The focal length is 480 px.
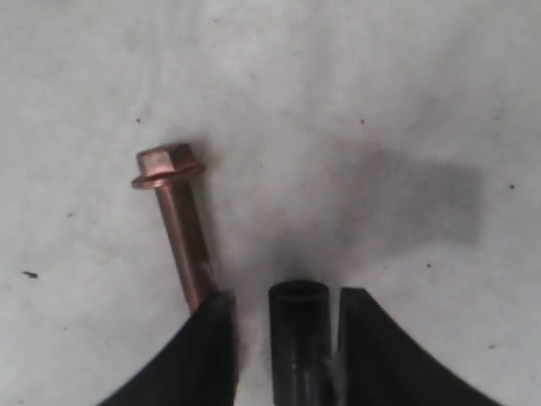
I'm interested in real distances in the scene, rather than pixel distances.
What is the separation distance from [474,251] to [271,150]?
6.8cm

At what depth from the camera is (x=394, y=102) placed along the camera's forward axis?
0.136 metres

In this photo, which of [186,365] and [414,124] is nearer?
[186,365]

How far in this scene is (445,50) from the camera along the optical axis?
0.134 m

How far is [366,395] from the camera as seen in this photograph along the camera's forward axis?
91mm

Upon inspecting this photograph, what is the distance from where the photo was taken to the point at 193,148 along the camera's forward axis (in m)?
0.138

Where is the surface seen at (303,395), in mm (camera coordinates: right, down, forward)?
(9, 53, 134)

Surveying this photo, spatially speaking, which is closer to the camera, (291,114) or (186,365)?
(186,365)

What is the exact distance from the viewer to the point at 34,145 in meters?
0.138

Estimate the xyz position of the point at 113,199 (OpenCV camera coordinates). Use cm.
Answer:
(-4.5, -0.1, 14.0)

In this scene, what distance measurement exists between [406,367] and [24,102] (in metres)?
0.120

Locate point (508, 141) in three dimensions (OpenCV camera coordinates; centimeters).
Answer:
(6.9, -1.8, 13.8)

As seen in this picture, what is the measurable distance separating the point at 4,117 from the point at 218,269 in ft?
0.241

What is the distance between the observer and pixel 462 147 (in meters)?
0.138

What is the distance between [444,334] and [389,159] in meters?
0.056

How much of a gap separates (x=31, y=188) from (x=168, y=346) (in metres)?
0.076

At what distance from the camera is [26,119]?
0.137 metres

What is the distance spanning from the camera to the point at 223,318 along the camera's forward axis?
0.101 metres

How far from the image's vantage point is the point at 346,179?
13.9 centimetres

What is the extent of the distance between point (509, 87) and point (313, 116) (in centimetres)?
5.6
